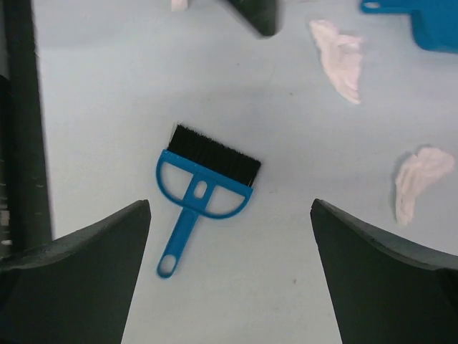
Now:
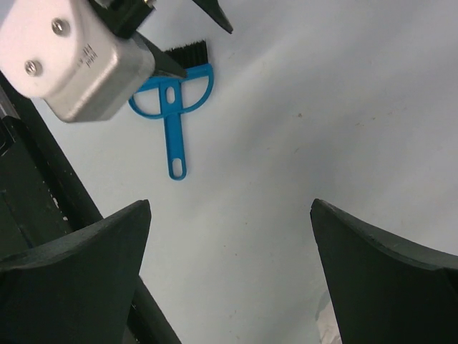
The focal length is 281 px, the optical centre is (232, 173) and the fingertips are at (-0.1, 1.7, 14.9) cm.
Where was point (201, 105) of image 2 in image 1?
[223, 218]
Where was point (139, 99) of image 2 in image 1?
[168, 172]
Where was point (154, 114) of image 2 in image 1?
[175, 197]
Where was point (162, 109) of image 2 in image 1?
[186, 197]
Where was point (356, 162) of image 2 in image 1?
out of view
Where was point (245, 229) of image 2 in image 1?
out of view
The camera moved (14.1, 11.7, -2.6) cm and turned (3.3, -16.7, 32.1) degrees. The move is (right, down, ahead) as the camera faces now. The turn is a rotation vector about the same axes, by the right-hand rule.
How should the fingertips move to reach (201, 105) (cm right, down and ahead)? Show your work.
In image 1: (223, 218)
Lens distortion: small
Without the rotation = (223, 218) rotated by (-3.3, 16.7, -32.1) degrees = (335, 211)
Shift in x = 335 - 201 = 134 px
Pixels from centre = 335 - 232 = 103 px
Depth = (focal length · move right - pixels from centre · move ahead) / shift = (281 · 14.1 - 103 · (-2.6)) / 134 = (3962.1 - (-267.8)) / 134 = 4229.9 / 134 = 31.6 cm
Right of the camera ≈ -3.5 cm
Down from the camera ≈ -7.8 cm
From the fingertips = (right, down, depth) - fingertips = (-3.5, -7.8, 31.6) - (-0.1, 1.7, 14.9) = (-3.4, -9.5, 16.7) cm
Would the fingertips close on that exact spot? no
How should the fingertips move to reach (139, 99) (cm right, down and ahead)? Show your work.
In image 1: (168, 172)
Lens distortion: small
Without the rotation = (168, 172) rotated by (-3.3, 16.7, -32.1) degrees = (260, 199)
Shift in x = 260 - 139 = 121 px
Pixels from centre = 260 - 232 = 28 px
Depth = (focal length · move right - pixels from centre · move ahead) / shift = (281 · 14.1 - 28 · (-2.6)) / 121 = (3962.1 - (-72.8)) / 121 = 4034.9 / 121 = 33.3 cm
Right of the camera = (x - centre x) · depth / focal length = (139 - 232) · 33.3 / 281 = -11.0 cm
Down from the camera = (y - centre y) · depth / focal length = (99 - 173) · 33.3 / 281 = -8.8 cm
From the fingertips = (right, down, depth) - fingertips = (-11.0, -8.8, 33.3) - (-0.1, 1.7, 14.9) = (-10.9, -10.5, 18.4) cm
Would the fingertips close on that exact spot? no
